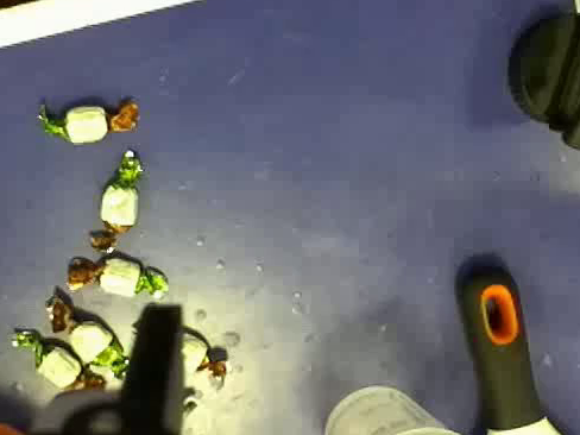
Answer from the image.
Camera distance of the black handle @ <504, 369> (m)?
0.560 metres.

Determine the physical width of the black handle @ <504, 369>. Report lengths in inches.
1.4 inches.

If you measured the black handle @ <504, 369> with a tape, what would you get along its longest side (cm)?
11.1 centimetres.

